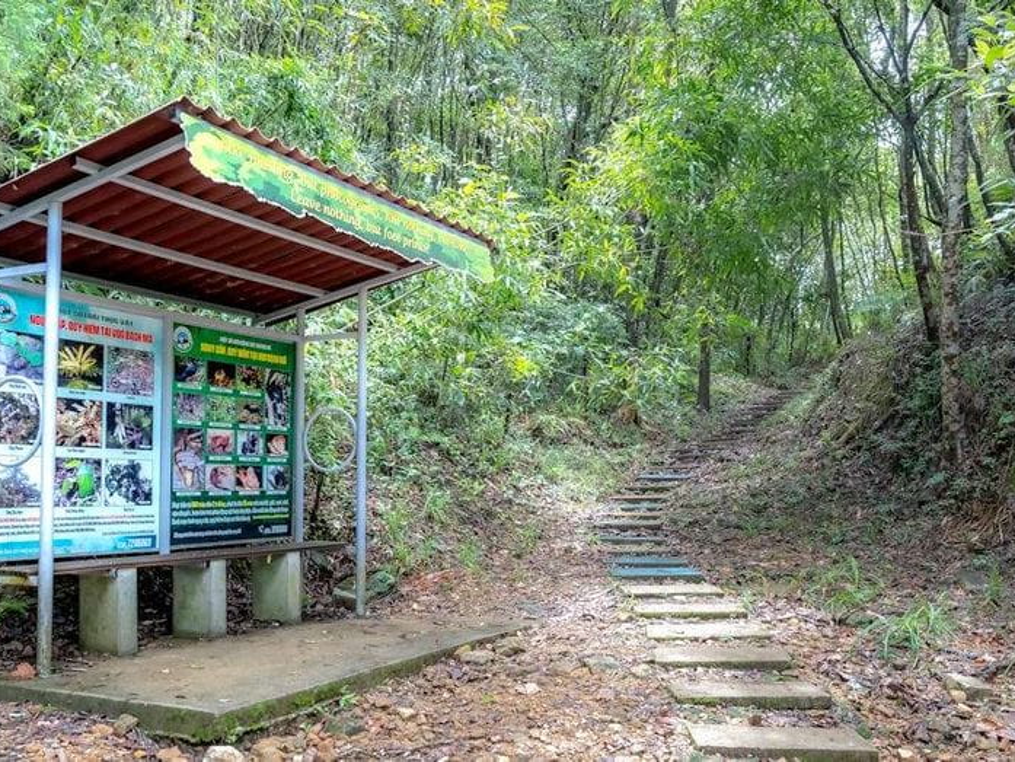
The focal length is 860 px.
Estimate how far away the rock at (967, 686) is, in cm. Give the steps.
Edge pixels: (942, 680), (992, 693)
Physical size ≈ 26.8 cm
Apparent size = sqrt((992 - 942)^2 + (693 - 680)^2) = 52 px
Depth = focal length * physical size / apparent size = 860 * 26.8 / 52 = 443.2 cm
